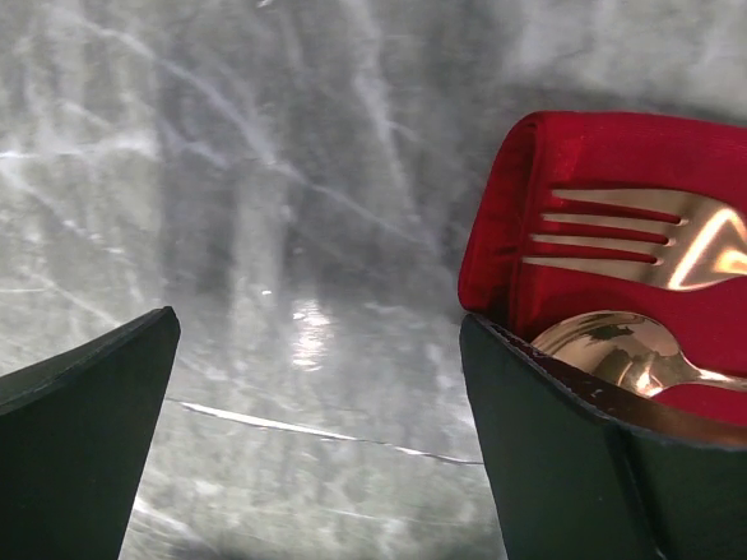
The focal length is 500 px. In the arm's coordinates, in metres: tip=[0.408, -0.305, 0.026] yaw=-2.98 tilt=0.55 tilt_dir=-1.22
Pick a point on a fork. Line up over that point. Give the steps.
Fork: pixel (700, 250)
Going straight down, the gripper lands at: (323, 309)
Error right in the picture: about 0.099 m
Error up in the picture: about 0.029 m
Picture right, in the arm's axes = (cos(yaw), sin(yaw)) = (cos(-2.98), sin(-2.98)) = (-0.987, -0.161)
Picture up, in the arm's axes = (-sin(yaw), cos(yaw)) = (0.161, -0.987)
Move = error right * picture right + error up * picture up = 0.099 * (-0.987, -0.161) + 0.029 * (0.161, -0.987) = (-0.093, -0.045) m
New position = tip + move = (0.408, -0.305) + (-0.093, -0.045) = (0.315, -0.350) m
Length of the move = sqrt((-0.093)^2 + (-0.045)^2) = 0.103 m
Lined up before moving (within 0.02 m)? 0.103 >= 0.02, so no
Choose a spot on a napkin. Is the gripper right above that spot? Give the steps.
Napkin: pixel (552, 148)
Going straight down, the gripper lands at: (323, 309)
Error right in the picture: about 0.058 m
Error up in the picture: about 0.054 m
Picture right, in the arm's axes = (cos(yaw), sin(yaw)) = (cos(-2.98), sin(-2.98)) = (-0.987, -0.161)
Picture up, in the arm's axes = (-sin(yaw), cos(yaw)) = (0.161, -0.987)
Move = error right * picture right + error up * picture up = 0.058 * (-0.987, -0.161) + 0.054 * (0.161, -0.987) = (-0.049, -0.063) m
New position = tip + move = (0.408, -0.305) + (-0.049, -0.063) = (0.359, -0.368) m
Length of the move = sqrt((-0.049)^2 + (-0.063)^2) = 0.080 m
Lined up (within 0.02 m)? 0.080 >= 0.02, so no
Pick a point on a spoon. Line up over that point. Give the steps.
Spoon: pixel (623, 348)
Going straight down, the gripper lands at: (323, 309)
Error right in the picture: about 0.084 m
Error up in the picture: about 0.003 m
Picture right, in the arm's axes = (cos(yaw), sin(yaw)) = (cos(-2.98), sin(-2.98)) = (-0.987, -0.161)
Picture up, in the arm's axes = (-sin(yaw), cos(yaw)) = (0.161, -0.987)
Move = error right * picture right + error up * picture up = 0.084 * (-0.987, -0.161) + 0.003 * (0.161, -0.987) = (-0.082, -0.016) m
New position = tip + move = (0.408, -0.305) + (-0.082, -0.016) = (0.326, -0.321) m
Length of the move = sqrt((-0.082)^2 + (-0.016)^2) = 0.084 m
Lined up before moving (within 0.02 m)? 0.084 >= 0.02, so no
